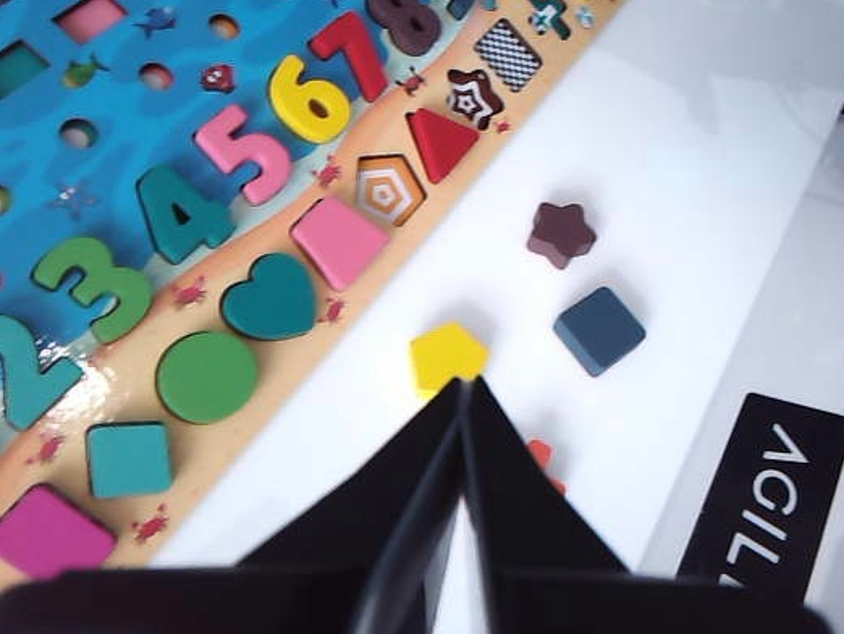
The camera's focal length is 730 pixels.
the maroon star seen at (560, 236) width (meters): 0.032
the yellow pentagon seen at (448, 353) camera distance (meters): 0.317
